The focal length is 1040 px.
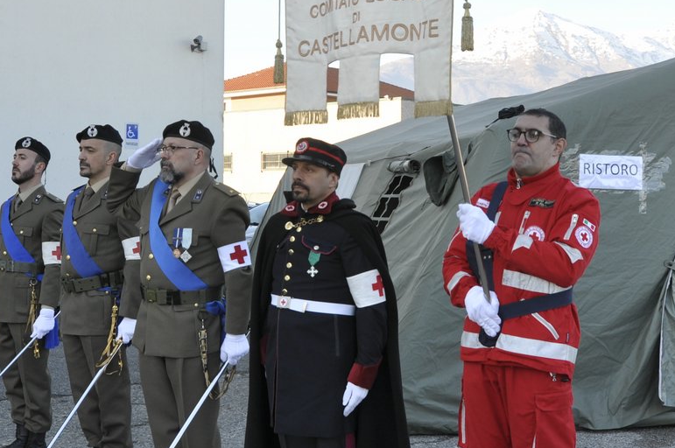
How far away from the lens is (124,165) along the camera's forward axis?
5466 millimetres

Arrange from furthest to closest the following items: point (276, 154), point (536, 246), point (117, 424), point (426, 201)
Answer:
point (276, 154) > point (426, 201) > point (117, 424) > point (536, 246)

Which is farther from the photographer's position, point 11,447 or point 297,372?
point 11,447

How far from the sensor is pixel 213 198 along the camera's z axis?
4786 millimetres

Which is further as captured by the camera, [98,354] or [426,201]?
[426,201]

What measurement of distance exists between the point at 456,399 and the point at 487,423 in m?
2.97

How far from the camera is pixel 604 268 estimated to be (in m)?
7.19

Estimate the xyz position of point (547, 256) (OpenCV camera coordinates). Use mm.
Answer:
(736, 114, 3667)

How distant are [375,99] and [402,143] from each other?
163 inches

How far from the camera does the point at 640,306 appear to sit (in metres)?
7.07

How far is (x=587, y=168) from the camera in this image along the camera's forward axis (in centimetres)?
736

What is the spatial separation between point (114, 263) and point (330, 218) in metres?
1.82

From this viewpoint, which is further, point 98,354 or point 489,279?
point 98,354

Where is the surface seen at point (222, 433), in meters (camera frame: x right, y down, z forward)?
(-0.73, 1.34, 6.69)

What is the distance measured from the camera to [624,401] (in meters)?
6.87

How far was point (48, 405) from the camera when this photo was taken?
6.08m

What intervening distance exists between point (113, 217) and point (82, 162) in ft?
1.25

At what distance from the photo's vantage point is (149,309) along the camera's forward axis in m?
4.84

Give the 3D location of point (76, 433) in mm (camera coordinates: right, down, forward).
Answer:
(-1677, 1345, 6702)

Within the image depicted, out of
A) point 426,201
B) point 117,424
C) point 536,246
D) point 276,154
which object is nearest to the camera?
point 536,246

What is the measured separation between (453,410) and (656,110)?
2650mm

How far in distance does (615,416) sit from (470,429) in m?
3.25

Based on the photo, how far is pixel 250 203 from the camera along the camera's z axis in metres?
40.9
